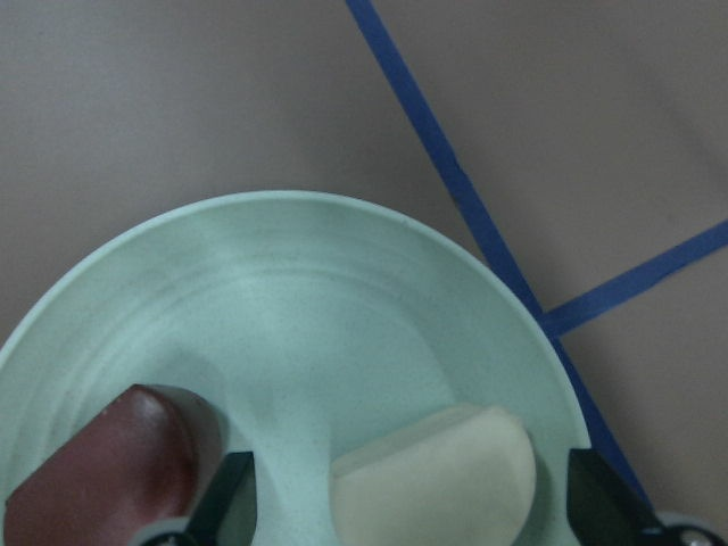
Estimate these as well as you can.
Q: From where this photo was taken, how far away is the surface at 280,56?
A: about 22.0 centimetres
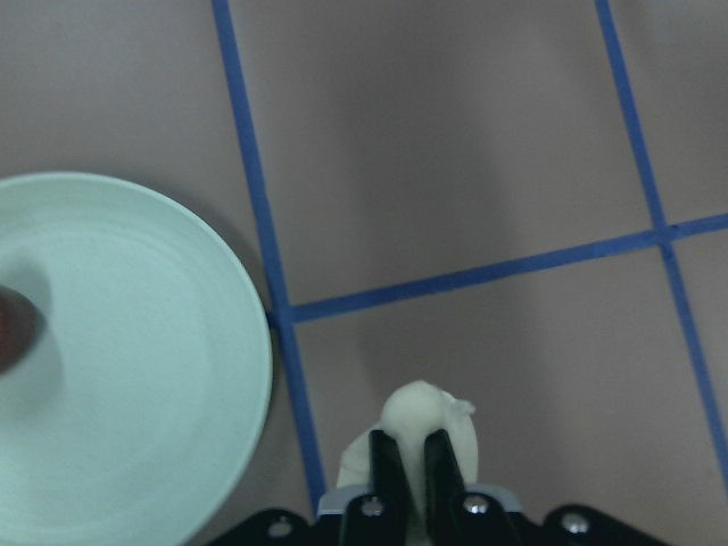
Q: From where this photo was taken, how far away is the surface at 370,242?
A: about 30.4 centimetres
